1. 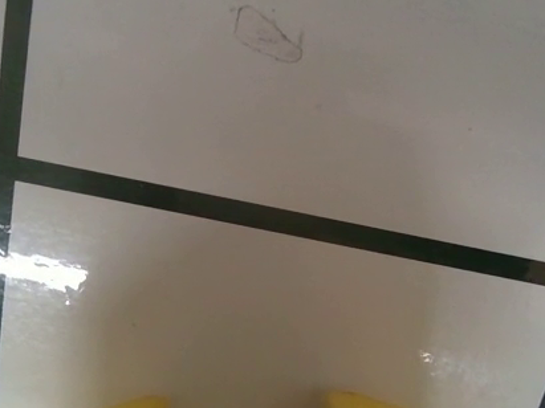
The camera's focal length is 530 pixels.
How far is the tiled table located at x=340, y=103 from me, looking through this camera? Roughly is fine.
8 centimeters

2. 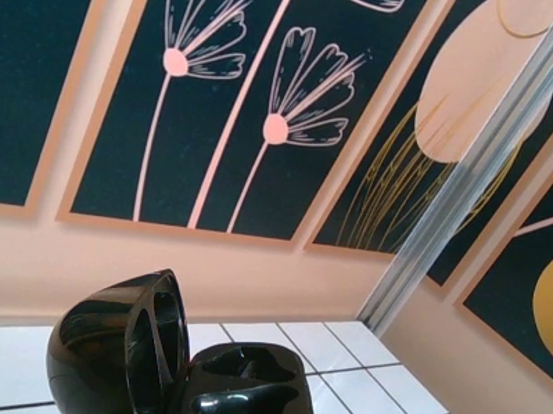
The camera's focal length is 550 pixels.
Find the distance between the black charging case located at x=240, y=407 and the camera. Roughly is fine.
8 centimeters

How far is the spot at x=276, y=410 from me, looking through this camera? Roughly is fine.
9 centimeters

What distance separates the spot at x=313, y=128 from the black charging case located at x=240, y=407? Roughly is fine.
57 centimeters

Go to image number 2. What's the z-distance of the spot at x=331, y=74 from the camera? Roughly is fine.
61 centimeters

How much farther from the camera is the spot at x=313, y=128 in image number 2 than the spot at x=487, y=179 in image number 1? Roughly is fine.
55 centimeters

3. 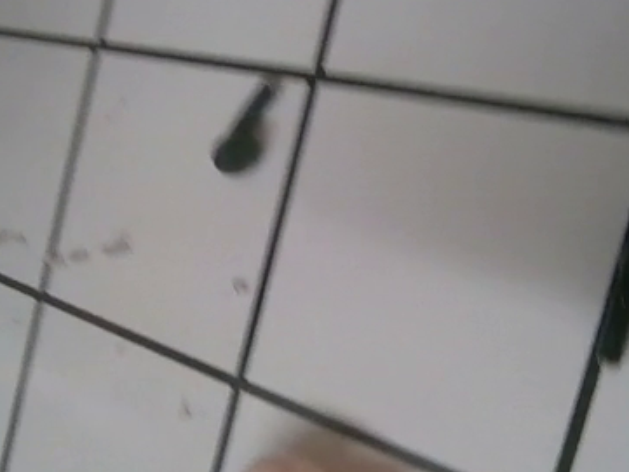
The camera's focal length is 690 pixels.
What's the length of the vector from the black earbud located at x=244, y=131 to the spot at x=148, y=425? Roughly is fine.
11 centimeters

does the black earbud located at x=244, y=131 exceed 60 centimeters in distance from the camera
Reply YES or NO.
NO

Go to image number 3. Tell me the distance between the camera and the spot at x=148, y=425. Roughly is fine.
24 centimeters

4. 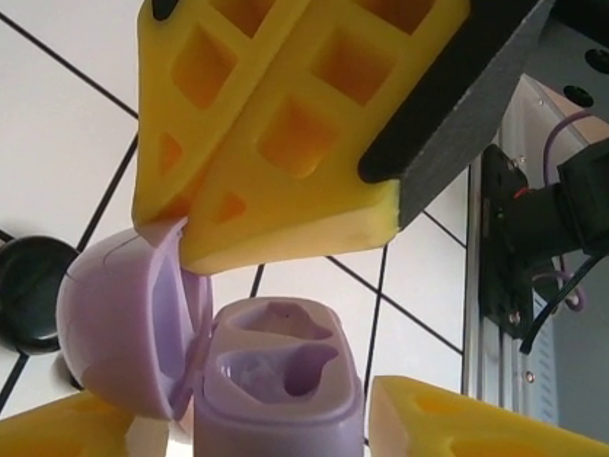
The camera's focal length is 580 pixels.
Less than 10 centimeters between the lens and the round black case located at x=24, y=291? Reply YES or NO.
NO

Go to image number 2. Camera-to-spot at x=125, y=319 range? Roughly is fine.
7 centimeters

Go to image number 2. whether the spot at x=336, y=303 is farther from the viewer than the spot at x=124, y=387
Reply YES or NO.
YES

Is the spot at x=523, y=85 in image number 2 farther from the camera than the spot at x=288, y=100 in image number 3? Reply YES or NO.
YES

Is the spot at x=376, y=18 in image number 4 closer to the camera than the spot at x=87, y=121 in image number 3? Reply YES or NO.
YES

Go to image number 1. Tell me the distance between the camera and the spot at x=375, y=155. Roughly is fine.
8 centimeters

